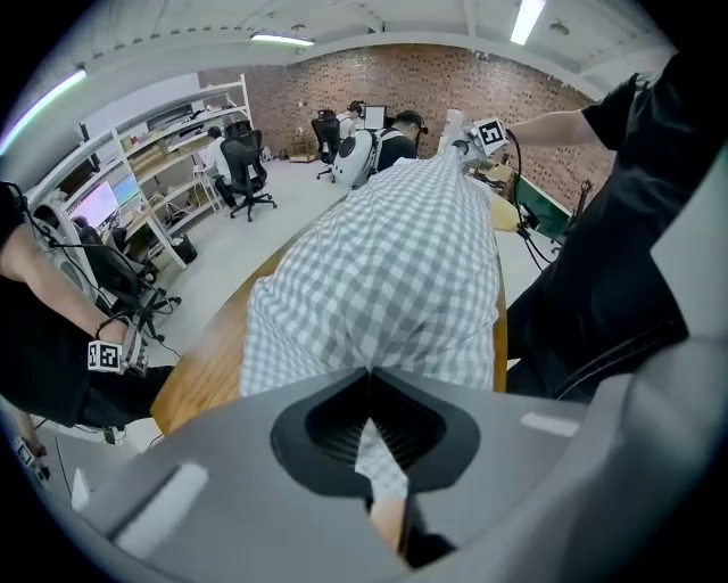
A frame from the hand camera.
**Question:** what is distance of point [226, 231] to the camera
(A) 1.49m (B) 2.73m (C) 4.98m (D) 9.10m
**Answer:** A

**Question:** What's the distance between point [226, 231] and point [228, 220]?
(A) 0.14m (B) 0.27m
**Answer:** B

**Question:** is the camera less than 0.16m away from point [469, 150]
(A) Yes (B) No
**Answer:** B

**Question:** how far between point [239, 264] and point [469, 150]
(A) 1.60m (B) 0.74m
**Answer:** A

